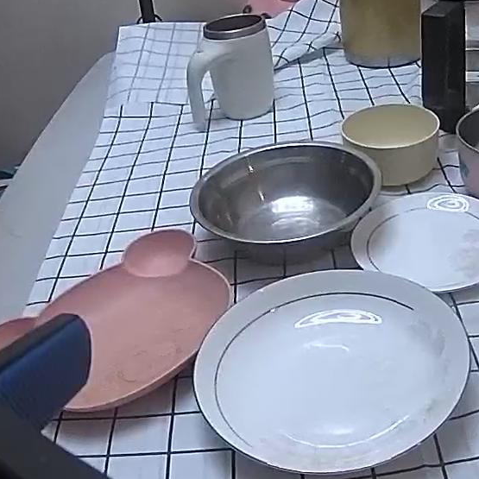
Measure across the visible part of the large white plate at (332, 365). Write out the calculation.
Physical size ≈ 20.3 cm
Edge pixels: (196, 395), (471, 349)
Size in the image = √((471 - 196)² + (395 - 349)²) = 279 px
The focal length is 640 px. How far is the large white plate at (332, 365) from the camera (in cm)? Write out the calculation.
Distance from the camera = focal length × physical size / size in the image = 640 × 20.3 / 279 = 46.6 cm
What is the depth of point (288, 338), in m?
0.518
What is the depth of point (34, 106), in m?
1.427
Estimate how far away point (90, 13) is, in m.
1.345
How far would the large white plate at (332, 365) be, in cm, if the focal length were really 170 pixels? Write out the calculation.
Distance from the camera = focal length × physical size / size in the image = 170 × 20.3 / 279 = 12.4 cm
